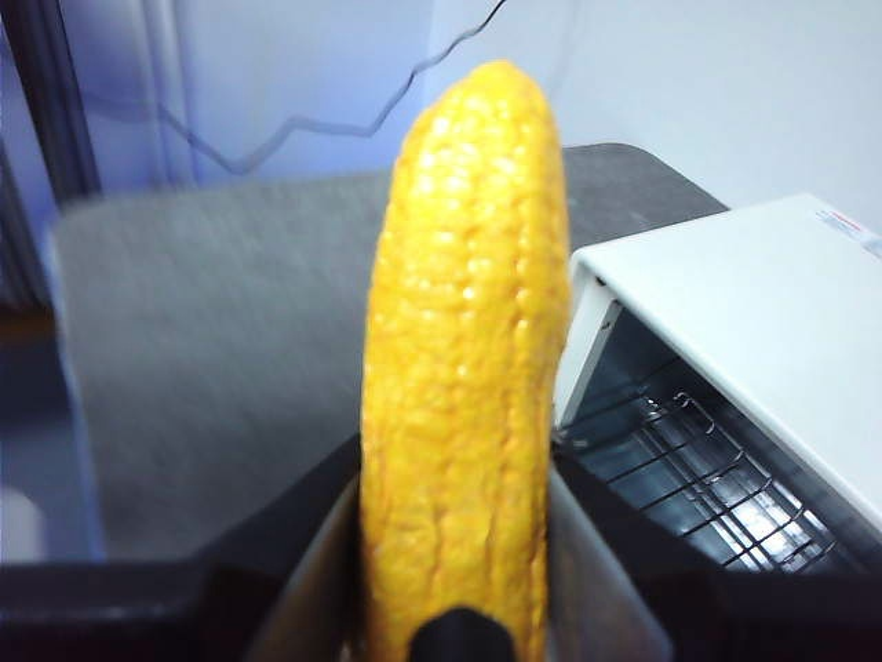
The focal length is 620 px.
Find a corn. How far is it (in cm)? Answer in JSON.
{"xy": [466, 371], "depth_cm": 9.1}
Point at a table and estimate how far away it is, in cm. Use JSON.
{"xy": [208, 360], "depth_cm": 49.4}
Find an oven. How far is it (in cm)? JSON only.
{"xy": [771, 333], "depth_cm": 29.5}
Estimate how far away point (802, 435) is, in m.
0.25
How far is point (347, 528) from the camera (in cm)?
10.3
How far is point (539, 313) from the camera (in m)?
0.10
